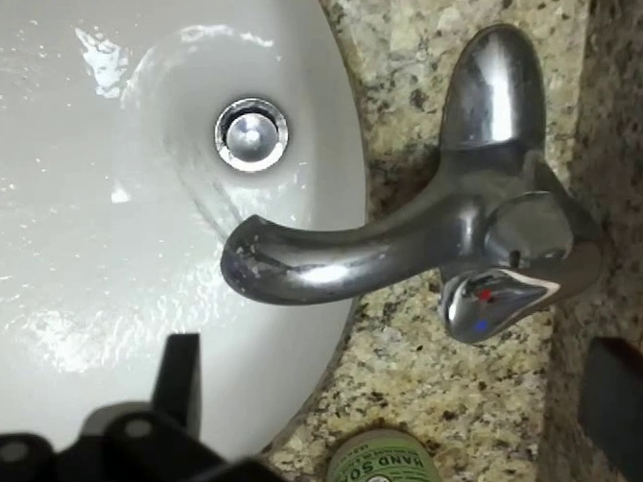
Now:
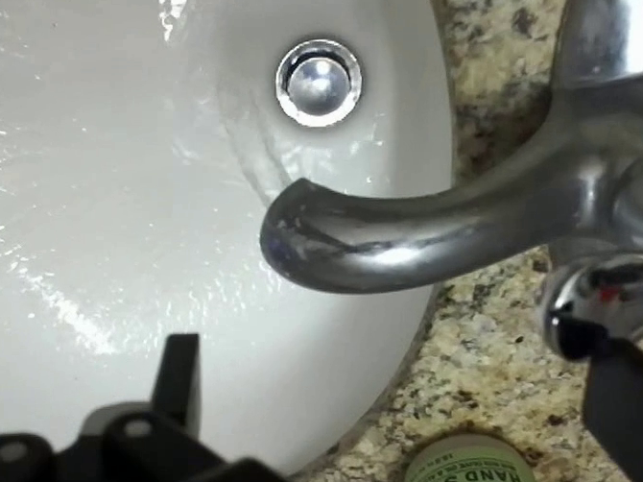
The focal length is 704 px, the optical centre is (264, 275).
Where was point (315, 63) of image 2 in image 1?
[248, 118]
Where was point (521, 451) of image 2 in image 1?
[423, 443]
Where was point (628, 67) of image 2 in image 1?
[493, 136]
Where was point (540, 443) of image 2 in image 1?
[437, 435]
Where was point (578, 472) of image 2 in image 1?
[468, 460]
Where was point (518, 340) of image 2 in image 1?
[419, 348]
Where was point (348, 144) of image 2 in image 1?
[277, 186]
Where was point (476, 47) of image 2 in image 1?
[384, 116]
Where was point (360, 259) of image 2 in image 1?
[301, 277]
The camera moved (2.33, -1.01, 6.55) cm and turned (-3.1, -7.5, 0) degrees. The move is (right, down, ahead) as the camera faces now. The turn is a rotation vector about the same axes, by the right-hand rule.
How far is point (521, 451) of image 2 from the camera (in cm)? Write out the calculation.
Same point in image 1: (423, 443)
Lens distortion: small
Without the rotation = (423, 443) rotated by (3.1, 7.5, 0) degrees = (521, 409)
Parallax in y = 409 - 451 = -42 px
Pixels from centre = 409 - 275 = 134 px
Depth = (focal length * move down - pixels from centre * move ahead) / parallax = (704 * (-1.01) - 134 * 6.55) / (-42) = (-711.04 - 877.7) / (-42) = -1588.74 / (-42) = 37.8 cm
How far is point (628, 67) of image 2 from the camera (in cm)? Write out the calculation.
Same point in image 1: (493, 136)
Lens distortion: small
Without the rotation = (493, 136) rotated by (3.1, 7.5, 0) degrees = (604, 87)
Parallax in x = 604 - 628 = -24 px
Pixels from centre = 604 - 264 = 340 px
Depth = (focal length * move right - pixels from centre * move ahead) / parallax = (704 * 2.33 - 340 * 6.55) / (-24) = (1640.32 - 2227) / (-24) = -586.68 / (-24) = 24.4 cm
